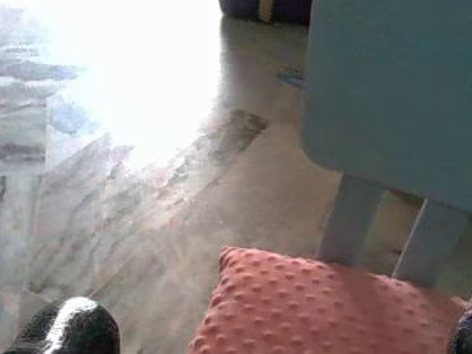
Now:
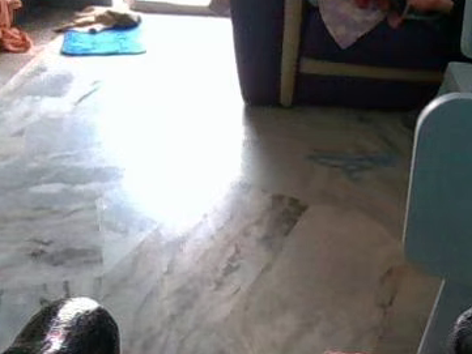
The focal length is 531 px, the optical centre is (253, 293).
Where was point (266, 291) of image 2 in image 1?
[208, 204]
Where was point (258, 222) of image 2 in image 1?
[213, 136]
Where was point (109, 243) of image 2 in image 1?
[54, 143]
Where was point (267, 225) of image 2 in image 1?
[222, 139]
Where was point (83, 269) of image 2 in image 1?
[23, 166]
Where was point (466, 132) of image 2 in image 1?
[363, 1]
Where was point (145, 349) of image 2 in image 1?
[75, 249]
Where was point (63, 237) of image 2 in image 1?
[6, 131]
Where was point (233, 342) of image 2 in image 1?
[166, 251]
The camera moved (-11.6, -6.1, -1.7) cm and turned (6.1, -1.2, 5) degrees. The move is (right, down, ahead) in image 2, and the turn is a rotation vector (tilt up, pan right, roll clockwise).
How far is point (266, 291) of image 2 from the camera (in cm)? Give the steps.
In image 1: (208, 204)
Lens distortion: small
Corrected for the turn = (208, 204) rotated by (-6.1, 1.2, -5) degrees = (215, 265)
Parallax in x = 215 − 266 = -51 px
Pixels from centre = 215 − 253 = -38 px
Depth = (focal length × move right − pixels from centre × move ahead) / parallax = (531 × (-11.6) − (-38) × (-1.7)) / (-51) = (-6159.6 − 64.6) / (-51) = -6224.2 / (-51) = 122.0 cm
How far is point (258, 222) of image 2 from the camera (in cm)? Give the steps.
In image 1: (213, 136)
Lens distortion: small
Corrected for the turn = (213, 136) rotated by (-6.1, 1.2, -5) degrees = (214, 199)
Parallax in x = 214 − 258 = -44 px
Pixels from centre = 214 − 253 = -39 px
Depth = (focal length × move right − pixels from centre × move ahead) / parallax = (531 × (-11.6) − (-39) × (-1.7)) / (-44) = (-6159.6 − 66.3) / (-44) = -6225.9 / (-44) = 141.5 cm
